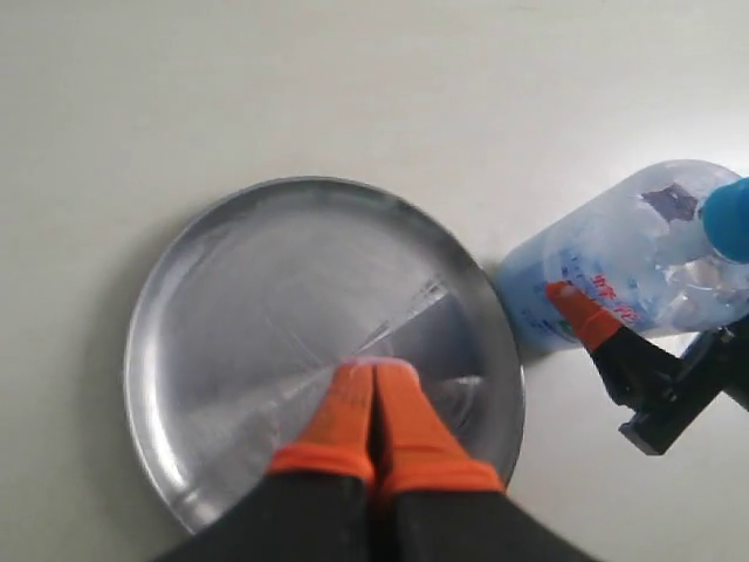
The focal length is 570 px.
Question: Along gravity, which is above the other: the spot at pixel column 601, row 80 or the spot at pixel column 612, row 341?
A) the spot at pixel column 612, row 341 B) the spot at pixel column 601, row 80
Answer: A

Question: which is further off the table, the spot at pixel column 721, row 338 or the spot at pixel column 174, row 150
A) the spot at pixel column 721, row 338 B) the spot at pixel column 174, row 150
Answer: A

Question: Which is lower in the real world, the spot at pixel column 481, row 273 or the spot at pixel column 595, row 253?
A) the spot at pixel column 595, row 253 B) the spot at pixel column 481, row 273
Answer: B

